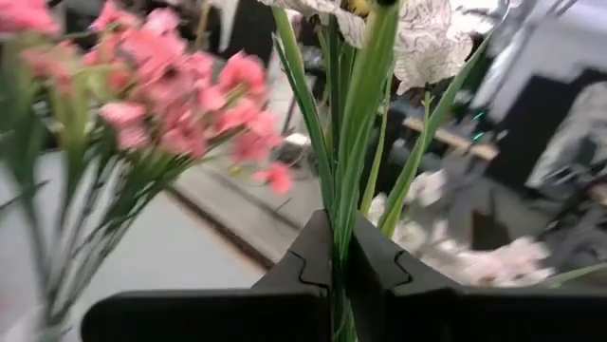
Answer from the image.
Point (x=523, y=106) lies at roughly 138 in from the camera.
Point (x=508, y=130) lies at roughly 141 in from the camera.
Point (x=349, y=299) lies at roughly 3 in from the camera.
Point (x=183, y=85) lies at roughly 9 in from the camera.
